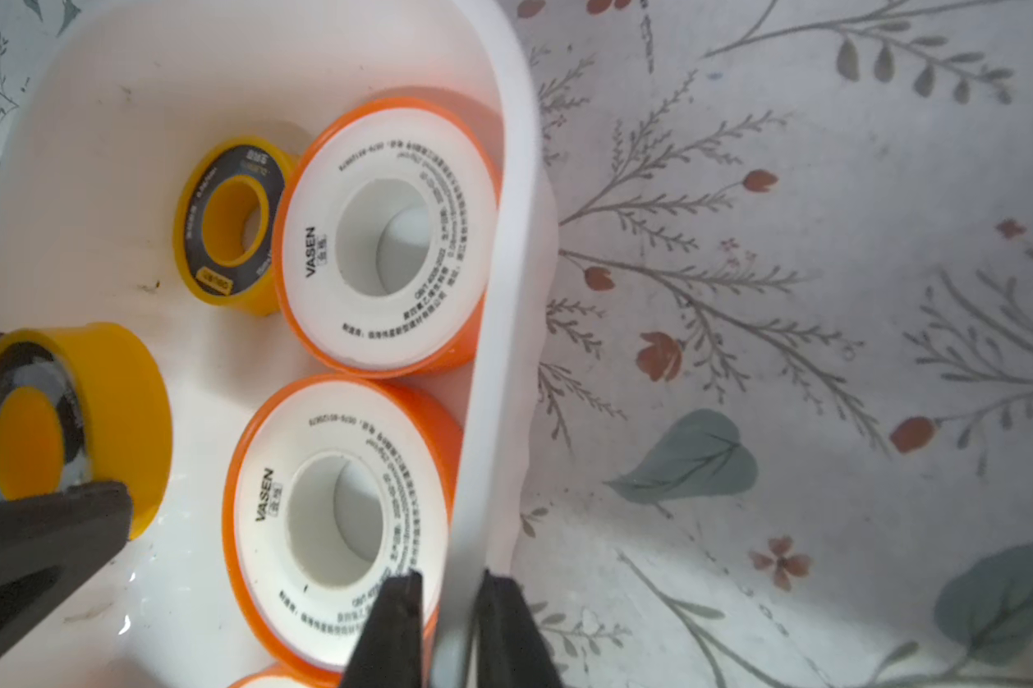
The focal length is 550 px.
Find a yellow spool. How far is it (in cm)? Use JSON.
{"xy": [237, 182], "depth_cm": 18.3}
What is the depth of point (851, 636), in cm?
11.8
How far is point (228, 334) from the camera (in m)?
0.20
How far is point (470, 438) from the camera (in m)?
0.09
